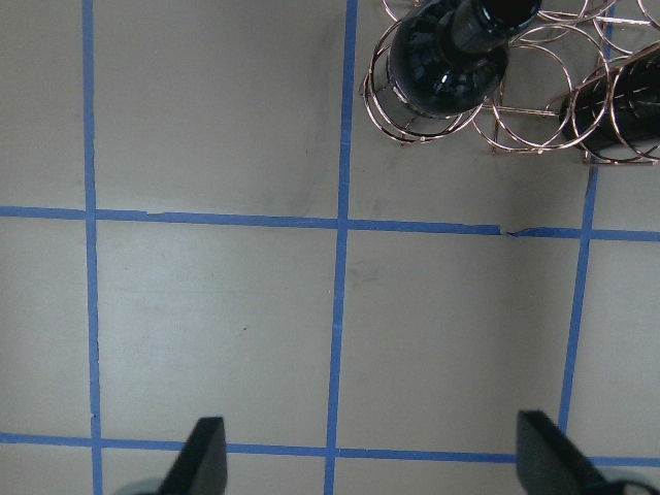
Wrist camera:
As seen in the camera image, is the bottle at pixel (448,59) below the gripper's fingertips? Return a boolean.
False.
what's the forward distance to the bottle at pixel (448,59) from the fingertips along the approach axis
The bottle at pixel (448,59): 122 mm.
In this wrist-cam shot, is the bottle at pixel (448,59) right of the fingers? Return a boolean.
true
